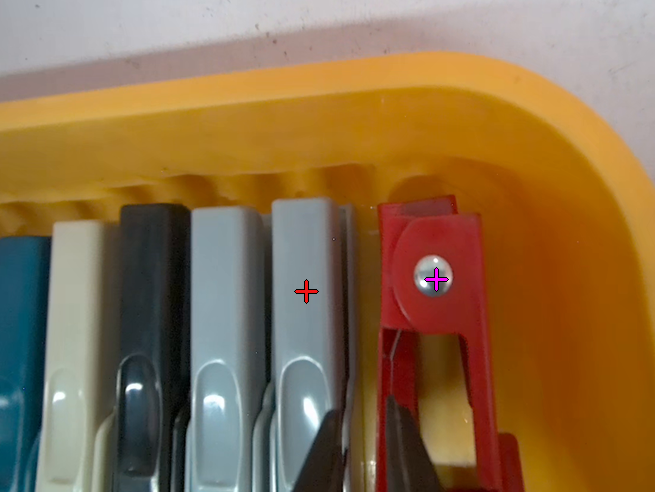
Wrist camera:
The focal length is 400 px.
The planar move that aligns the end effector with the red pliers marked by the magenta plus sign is 0.011 meters to the right and 0.024 meters up.
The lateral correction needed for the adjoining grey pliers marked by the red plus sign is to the left.
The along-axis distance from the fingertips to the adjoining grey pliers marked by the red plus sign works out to 0.047 meters.
